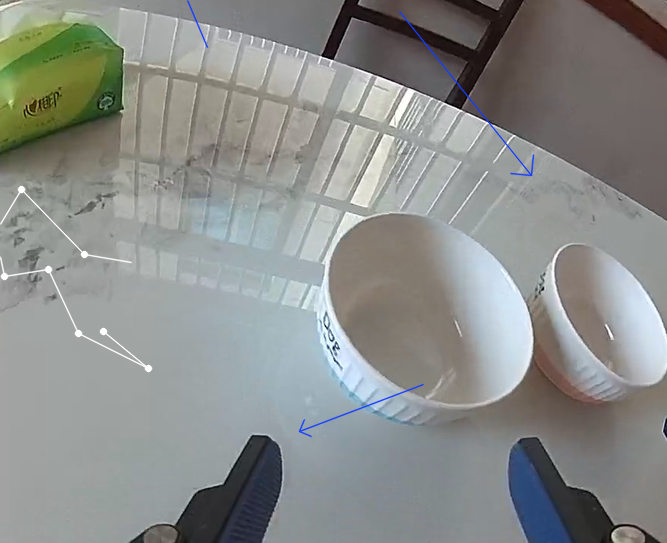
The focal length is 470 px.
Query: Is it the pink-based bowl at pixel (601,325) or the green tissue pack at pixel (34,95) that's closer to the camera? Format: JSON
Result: {"answer": "green tissue pack"}
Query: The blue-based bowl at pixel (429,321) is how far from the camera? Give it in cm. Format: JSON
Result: {"answer_cm": 27.9}
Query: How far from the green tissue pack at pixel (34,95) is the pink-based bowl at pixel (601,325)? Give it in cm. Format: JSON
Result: {"answer_cm": 45.0}
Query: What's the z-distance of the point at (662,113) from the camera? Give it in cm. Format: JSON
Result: {"answer_cm": 99.3}
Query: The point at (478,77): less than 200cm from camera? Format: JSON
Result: {"answer": true}
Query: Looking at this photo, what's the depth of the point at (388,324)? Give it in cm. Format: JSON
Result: {"answer_cm": 27.3}
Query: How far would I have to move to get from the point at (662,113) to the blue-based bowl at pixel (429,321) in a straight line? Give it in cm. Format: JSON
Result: {"answer_cm": 118.2}
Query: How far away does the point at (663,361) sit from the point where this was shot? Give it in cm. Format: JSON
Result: {"answer_cm": 26.5}
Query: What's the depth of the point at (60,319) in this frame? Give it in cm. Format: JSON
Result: {"answer_cm": 22.3}
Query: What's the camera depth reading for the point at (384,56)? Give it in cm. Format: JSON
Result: {"answer_cm": 100.3}
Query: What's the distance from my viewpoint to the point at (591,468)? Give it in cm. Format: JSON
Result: {"answer_cm": 26.3}
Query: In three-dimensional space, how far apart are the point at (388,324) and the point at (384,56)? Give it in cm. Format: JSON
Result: {"answer_cm": 90.4}
